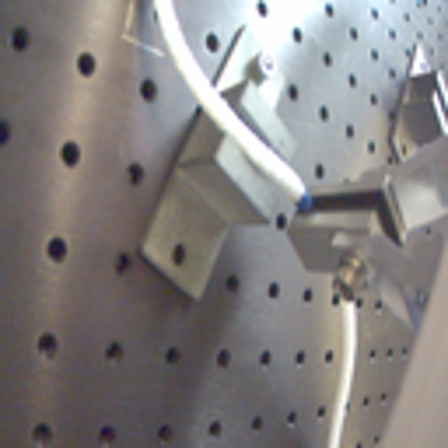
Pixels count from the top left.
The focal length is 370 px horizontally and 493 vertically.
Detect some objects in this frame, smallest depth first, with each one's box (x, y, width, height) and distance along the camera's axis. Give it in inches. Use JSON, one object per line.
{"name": "metal angle bracket", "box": [144, 32, 154, 269], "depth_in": 5.2}
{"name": "metal angle bracket", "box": [392, 46, 56, 115], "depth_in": 9.3}

